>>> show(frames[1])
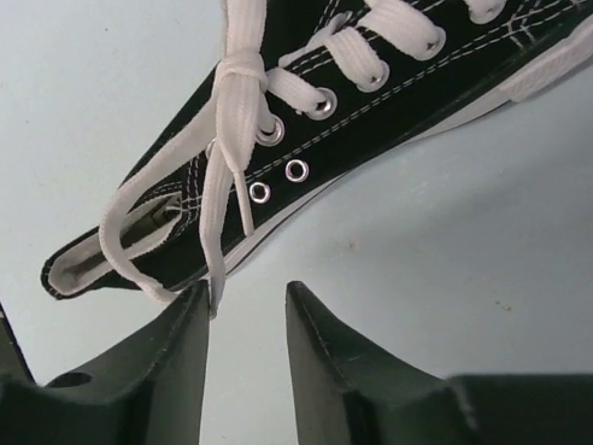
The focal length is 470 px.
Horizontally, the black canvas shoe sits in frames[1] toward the right.
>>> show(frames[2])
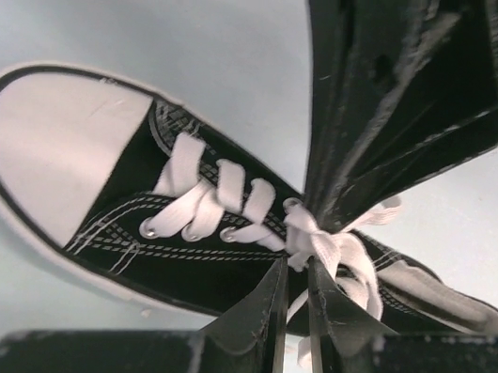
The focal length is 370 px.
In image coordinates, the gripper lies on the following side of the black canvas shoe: right.
